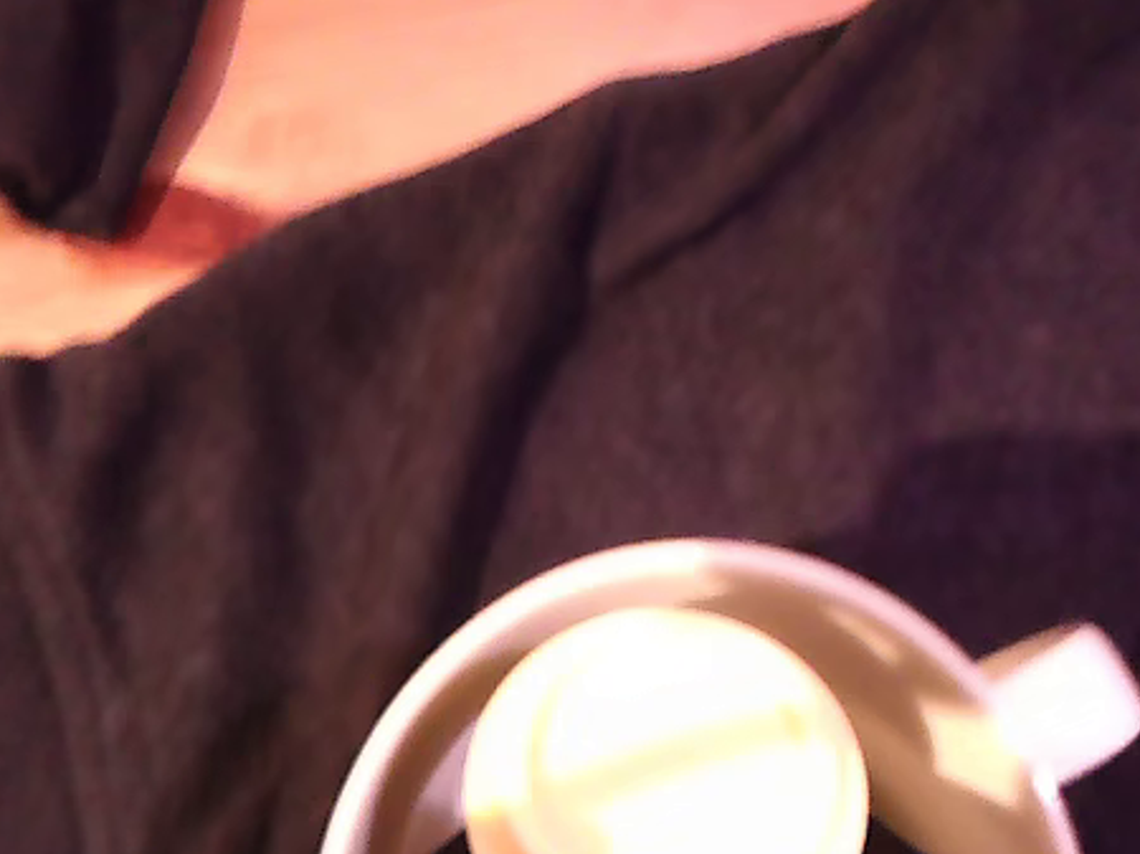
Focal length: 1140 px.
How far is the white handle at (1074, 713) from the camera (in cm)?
13.4
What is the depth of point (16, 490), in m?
0.184
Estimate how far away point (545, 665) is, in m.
0.101
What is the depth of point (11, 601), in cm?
18.5
